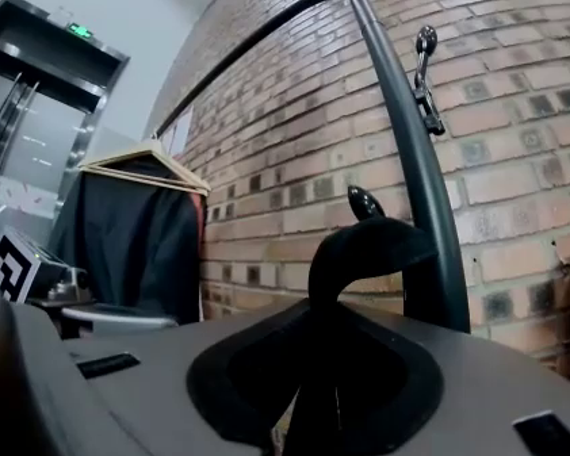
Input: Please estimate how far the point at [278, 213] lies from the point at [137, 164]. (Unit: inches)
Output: 21.6 inches
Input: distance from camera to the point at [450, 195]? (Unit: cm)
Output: 26.3 centimetres
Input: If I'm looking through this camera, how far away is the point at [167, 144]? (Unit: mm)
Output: 1233 millimetres
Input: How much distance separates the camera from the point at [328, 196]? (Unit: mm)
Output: 415 millimetres
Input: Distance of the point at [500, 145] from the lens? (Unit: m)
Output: 0.204 metres
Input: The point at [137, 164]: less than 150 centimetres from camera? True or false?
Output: True
